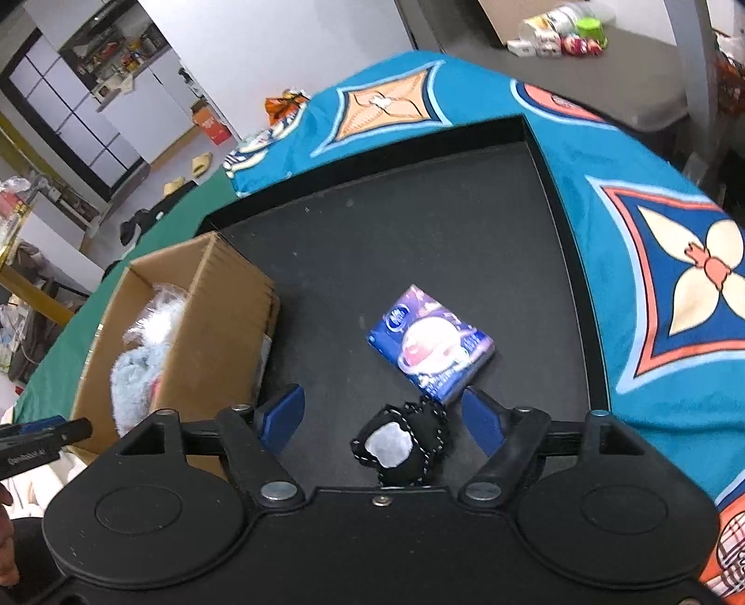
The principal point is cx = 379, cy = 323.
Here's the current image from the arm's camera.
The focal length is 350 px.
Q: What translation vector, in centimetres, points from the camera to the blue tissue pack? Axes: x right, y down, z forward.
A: [3.4, 2.7, 20.9]
